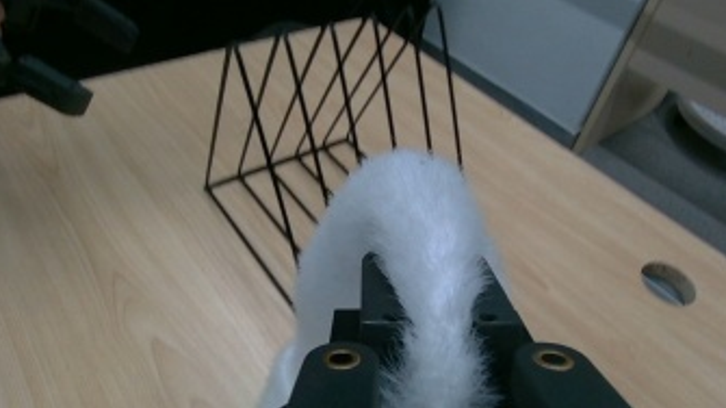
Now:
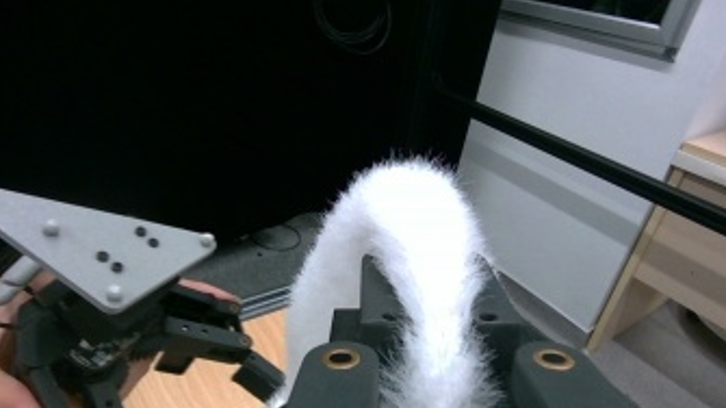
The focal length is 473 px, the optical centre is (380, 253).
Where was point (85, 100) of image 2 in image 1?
out of view
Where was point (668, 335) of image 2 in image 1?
[653, 139]
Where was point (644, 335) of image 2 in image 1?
[630, 140]
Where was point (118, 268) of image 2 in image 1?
out of view
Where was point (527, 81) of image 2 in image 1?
out of view
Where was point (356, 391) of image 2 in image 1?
on the gripper
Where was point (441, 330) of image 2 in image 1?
moved
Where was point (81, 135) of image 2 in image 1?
out of view
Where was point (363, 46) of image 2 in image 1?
out of view
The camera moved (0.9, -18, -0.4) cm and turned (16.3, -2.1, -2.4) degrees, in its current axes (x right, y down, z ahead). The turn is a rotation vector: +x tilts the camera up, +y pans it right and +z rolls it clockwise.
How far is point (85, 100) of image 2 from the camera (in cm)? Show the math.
Match in image 1: out of view, so can't triangulate
Depth by eye: about 119.0 cm
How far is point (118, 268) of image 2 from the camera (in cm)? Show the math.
Match in image 1: out of view, so can't triangulate
Depth by eye: about 18.6 cm
